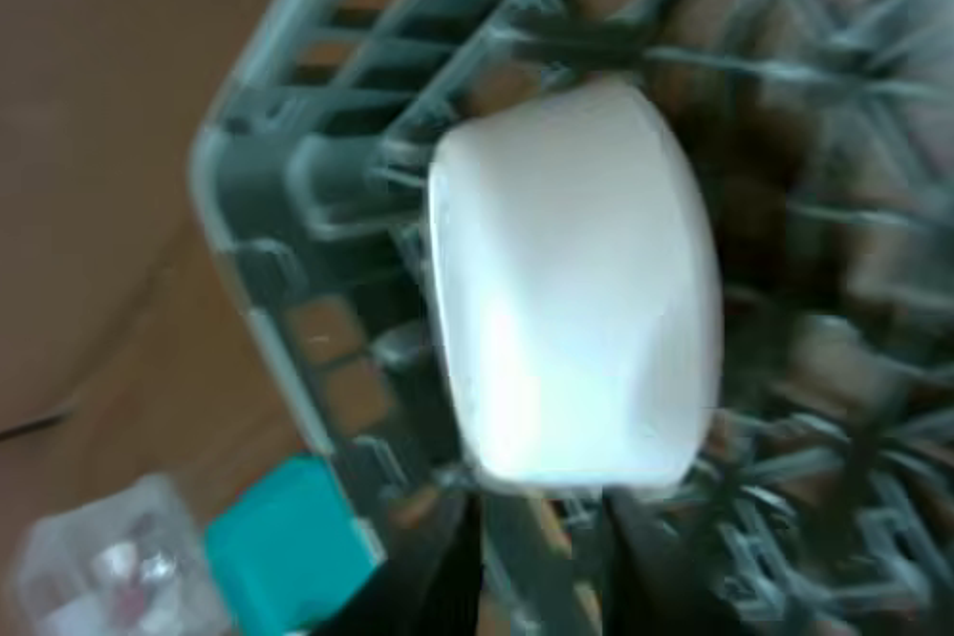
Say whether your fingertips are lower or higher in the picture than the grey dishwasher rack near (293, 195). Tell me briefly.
The fingertips are lower in the picture.
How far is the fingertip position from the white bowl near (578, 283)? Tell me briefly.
The separation between the fingertips and the white bowl near (578, 283) measures 69 mm.
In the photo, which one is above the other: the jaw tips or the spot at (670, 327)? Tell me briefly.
The spot at (670, 327) appears above the jaw tips in the photo.
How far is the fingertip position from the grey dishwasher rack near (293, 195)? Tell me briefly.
The separation between the fingertips and the grey dishwasher rack near (293, 195) measures 234 mm.
